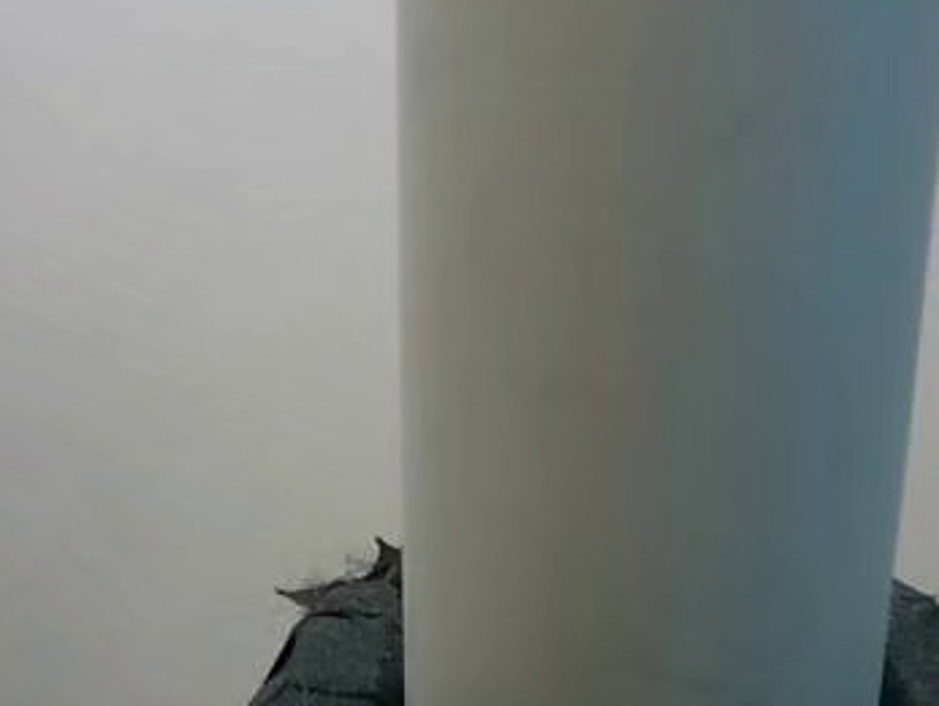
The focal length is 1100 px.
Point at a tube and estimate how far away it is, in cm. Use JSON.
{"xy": [677, 462], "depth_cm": 5.8}
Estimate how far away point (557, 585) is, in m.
0.061
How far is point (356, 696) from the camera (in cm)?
7.2
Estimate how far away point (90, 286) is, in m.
0.618
